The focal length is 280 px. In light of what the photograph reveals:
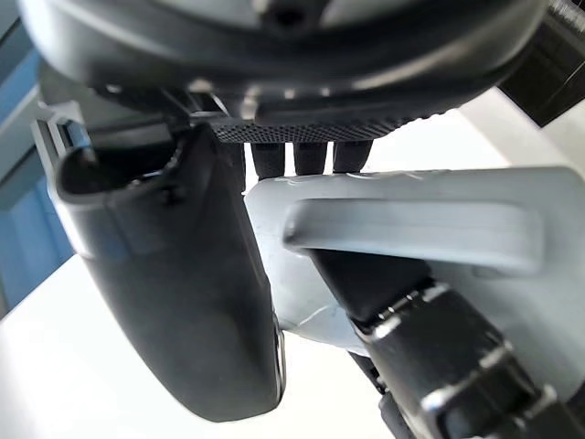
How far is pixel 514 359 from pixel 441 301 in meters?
0.020

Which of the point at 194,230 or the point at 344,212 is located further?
the point at 344,212

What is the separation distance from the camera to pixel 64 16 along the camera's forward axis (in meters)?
0.039

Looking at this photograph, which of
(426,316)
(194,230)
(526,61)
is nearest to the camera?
(194,230)

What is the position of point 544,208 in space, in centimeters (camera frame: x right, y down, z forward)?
(7.2, -0.5, 8.0)

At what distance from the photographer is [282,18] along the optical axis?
3.9cm

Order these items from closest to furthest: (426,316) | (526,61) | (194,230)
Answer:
1. (194,230)
2. (426,316)
3. (526,61)

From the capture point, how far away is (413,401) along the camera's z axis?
0.071 meters

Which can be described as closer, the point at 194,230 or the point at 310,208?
the point at 194,230

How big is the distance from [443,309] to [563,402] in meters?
0.035

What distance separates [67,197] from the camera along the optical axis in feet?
0.145

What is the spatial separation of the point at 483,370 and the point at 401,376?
0.063 ft

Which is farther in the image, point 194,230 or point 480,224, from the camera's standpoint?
point 480,224

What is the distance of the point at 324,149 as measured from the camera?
5.13 inches

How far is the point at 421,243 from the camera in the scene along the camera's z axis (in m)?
0.077

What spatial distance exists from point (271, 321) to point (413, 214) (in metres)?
0.050

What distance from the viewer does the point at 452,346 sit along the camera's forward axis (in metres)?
0.069

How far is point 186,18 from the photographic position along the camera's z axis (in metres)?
0.039

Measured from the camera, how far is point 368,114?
0.185 feet

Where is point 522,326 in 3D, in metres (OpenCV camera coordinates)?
(0.068, 0.030, 0.082)

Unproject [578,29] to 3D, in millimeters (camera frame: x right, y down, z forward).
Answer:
(288, -200, 266)

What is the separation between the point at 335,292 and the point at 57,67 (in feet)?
0.253

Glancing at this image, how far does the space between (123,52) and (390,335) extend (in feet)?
0.270
